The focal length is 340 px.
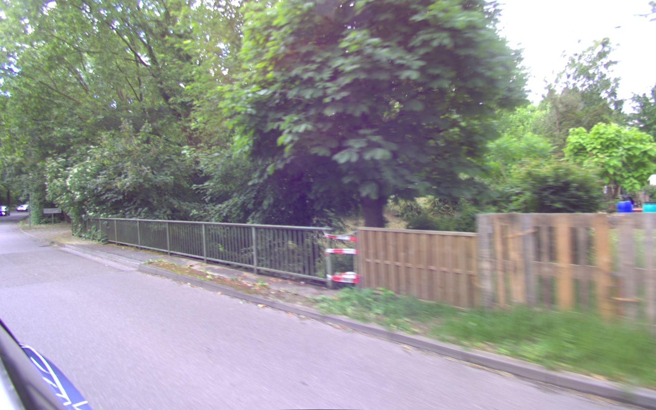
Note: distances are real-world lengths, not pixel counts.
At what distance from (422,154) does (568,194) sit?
3.53 metres

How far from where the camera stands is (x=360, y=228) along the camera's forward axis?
238 inches

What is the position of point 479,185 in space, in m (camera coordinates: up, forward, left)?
(0.33, 6.21, -2.86)

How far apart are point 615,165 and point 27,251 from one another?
25575mm

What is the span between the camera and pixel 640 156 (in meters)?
15.4

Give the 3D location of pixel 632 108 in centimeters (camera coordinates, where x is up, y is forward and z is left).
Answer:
(757, 2794, -2541)

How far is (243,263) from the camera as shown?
17.0m

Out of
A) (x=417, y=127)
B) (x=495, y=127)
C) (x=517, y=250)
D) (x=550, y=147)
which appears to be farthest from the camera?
(x=550, y=147)

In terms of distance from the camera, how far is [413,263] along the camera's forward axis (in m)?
14.4

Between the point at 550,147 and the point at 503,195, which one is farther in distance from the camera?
the point at 550,147

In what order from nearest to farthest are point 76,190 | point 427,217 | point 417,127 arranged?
point 417,127 → point 427,217 → point 76,190

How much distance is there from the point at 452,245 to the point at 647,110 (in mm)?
31430

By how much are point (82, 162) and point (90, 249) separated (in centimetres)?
628

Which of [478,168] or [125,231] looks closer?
[478,168]

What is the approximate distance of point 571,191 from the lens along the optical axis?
6.62 meters

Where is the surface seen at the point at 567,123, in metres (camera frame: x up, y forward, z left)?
(5.33, 23.26, -16.67)

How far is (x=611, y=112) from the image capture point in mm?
21791

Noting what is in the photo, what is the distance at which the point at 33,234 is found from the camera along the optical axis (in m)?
24.0

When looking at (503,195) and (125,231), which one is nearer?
(503,195)

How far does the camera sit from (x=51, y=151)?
1669 cm

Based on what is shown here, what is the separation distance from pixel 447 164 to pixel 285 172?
3.76 meters

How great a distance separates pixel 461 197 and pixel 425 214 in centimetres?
265

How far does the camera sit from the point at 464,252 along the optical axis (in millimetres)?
4246
